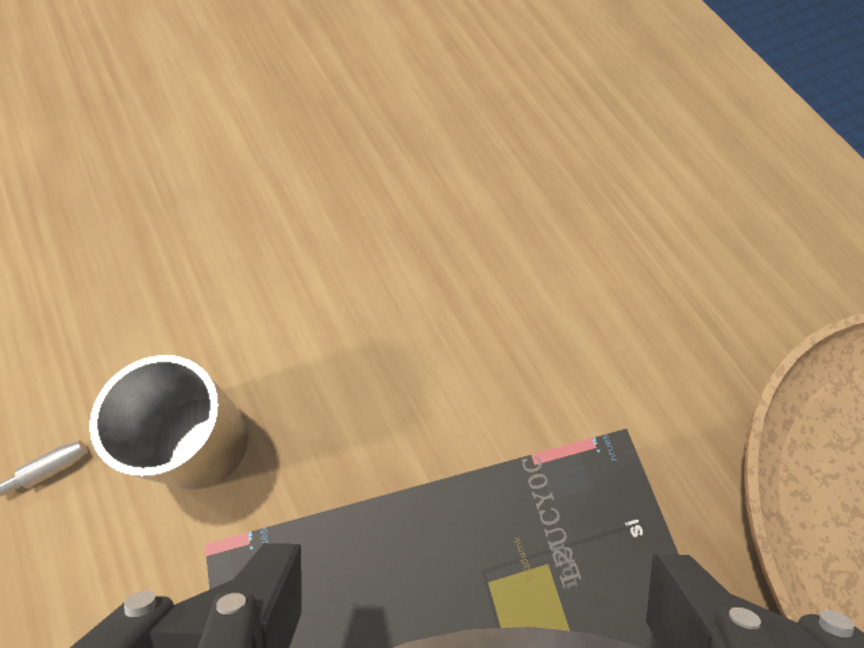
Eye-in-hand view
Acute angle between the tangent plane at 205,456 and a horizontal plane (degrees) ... 89
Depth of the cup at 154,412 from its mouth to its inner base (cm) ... 4.8
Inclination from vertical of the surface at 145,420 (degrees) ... 2
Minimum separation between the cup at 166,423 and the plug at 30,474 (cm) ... 2.7
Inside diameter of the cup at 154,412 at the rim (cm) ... 4.1
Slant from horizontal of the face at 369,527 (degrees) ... 0
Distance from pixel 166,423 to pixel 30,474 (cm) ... 5.7
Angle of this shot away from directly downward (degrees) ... 24
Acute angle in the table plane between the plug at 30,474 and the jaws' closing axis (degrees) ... 34
